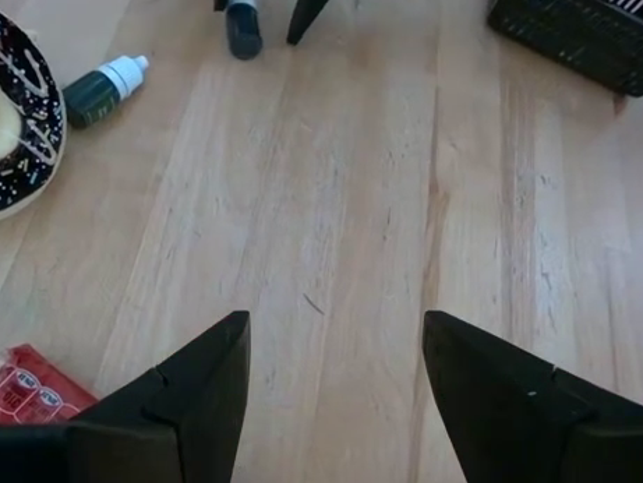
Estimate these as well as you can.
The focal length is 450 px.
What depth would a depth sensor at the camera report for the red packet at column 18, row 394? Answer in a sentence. From the viewpoint of this photo, the red packet at column 18, row 394 is 14.7 cm away.
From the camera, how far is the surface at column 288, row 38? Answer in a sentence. The image puts the surface at column 288, row 38 at a depth of 26.4 cm.
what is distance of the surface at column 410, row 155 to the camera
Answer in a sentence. The distance between the lens and the surface at column 410, row 155 is 26.4 cm.
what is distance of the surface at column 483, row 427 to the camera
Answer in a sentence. Looking through the camera, the surface at column 483, row 427 is about 8.1 cm away.
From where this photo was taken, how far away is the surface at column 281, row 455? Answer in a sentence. The distance between the lens and the surface at column 281, row 455 is 18.7 cm.
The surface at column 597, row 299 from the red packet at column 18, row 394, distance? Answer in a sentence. Measured in 3D, the distance from the surface at column 597, row 299 to the red packet at column 18, row 394 is 29.1 cm.
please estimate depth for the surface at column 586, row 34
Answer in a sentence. In this image, the depth of the surface at column 586, row 34 is roughly 30.3 cm.
